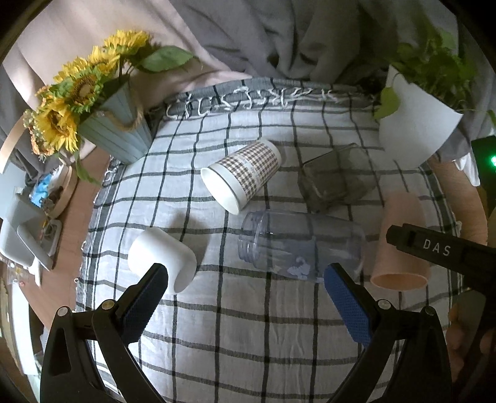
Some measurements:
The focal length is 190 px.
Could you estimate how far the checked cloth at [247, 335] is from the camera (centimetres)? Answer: Approximately 18.8 cm
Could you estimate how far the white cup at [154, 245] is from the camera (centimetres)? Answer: Approximately 19.2 cm
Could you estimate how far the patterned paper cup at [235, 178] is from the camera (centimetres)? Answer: Approximately 21.2 cm
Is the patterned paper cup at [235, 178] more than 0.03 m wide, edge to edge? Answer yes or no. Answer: Yes
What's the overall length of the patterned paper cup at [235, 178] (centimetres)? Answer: Approximately 10.6 cm
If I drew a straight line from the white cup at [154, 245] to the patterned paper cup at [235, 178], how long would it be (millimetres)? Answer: Approximately 118 mm
